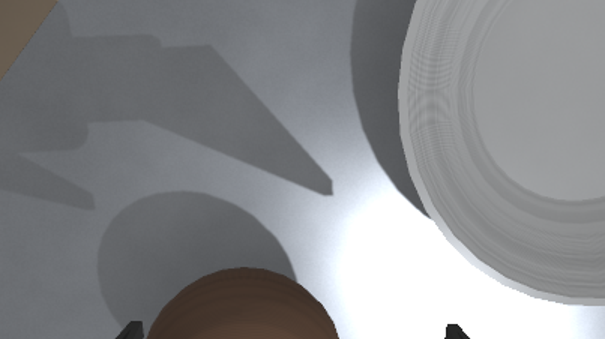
(1) Which way to the plate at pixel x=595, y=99 from the tool tip, left or right?
Solution: Right for the plate.
(2) Tell me if the tool tip is pointed at the spot at pixel x=176, y=54 with no more than 3.4cm of miss.
Solution: no
(3) To point my fingers straight at the plate, up or down in my image?
Solution: Looks like up.
(4) how far is the spot at pixel x=358, y=318 away from the gripper tips
Solution: About 6.8cm.
(5) does the gripper need to shift right to line up with the spot at pixel x=572, y=251
Solution: yes
(6) How much farther forward along the tool axis is the plate than the fingertips?
Solution: 7.1cm or so.
